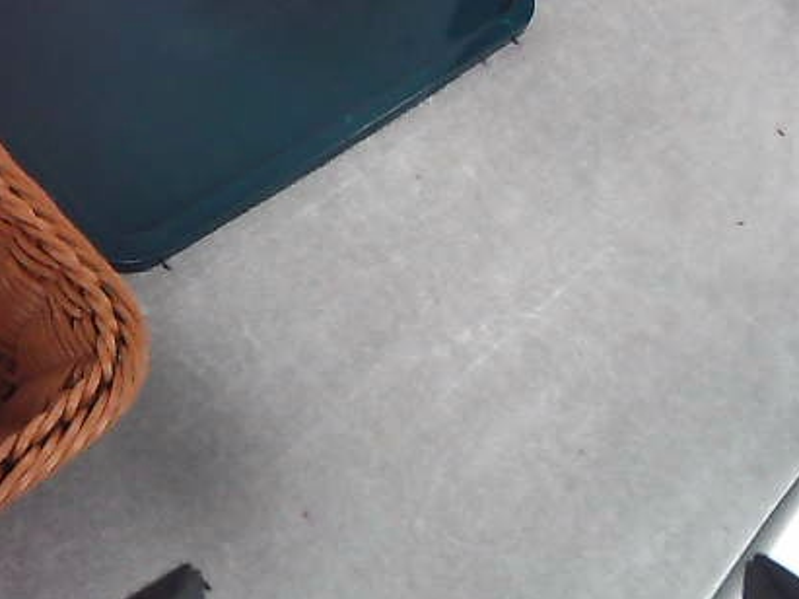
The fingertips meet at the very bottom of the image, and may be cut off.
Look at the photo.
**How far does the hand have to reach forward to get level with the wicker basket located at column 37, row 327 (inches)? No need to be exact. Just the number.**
7

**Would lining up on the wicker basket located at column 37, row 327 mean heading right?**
no

